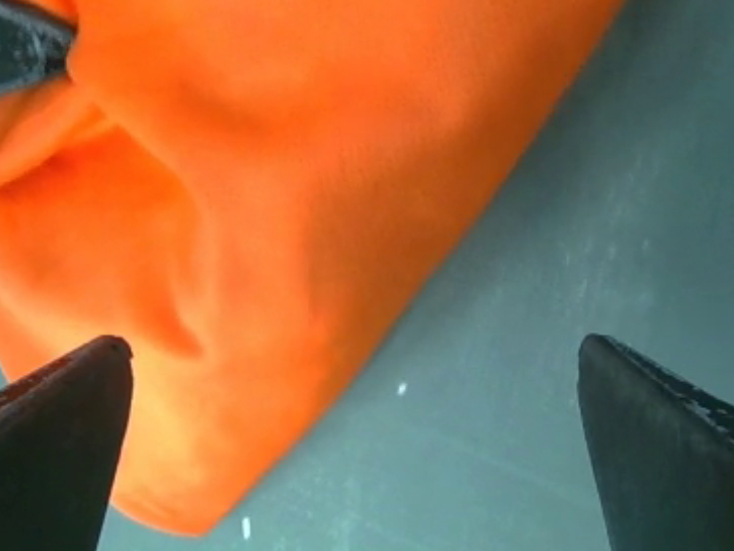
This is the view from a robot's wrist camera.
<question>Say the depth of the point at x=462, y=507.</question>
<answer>8.8 in</answer>
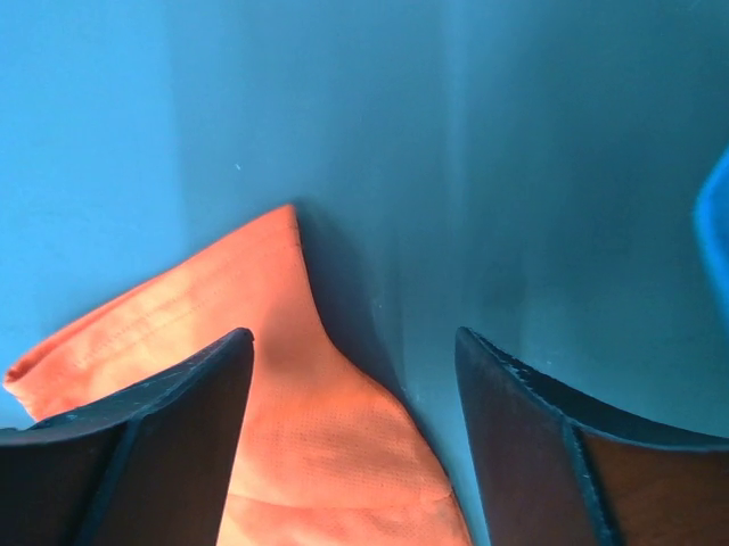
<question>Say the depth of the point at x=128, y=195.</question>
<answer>7.0 in</answer>
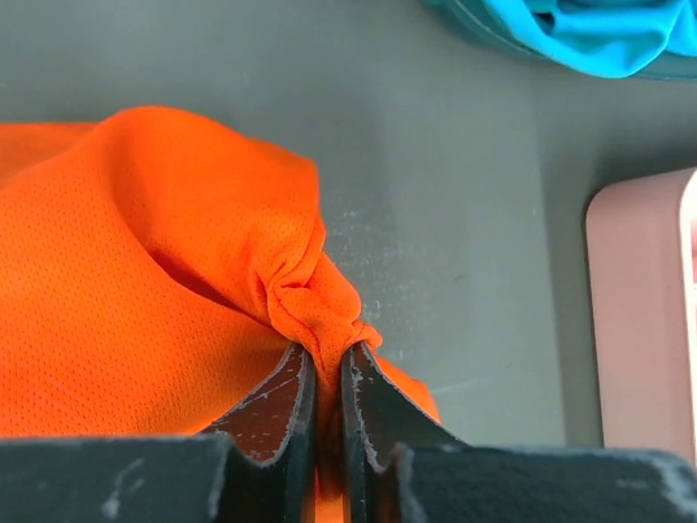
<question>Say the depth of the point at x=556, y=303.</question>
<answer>12.6 in</answer>
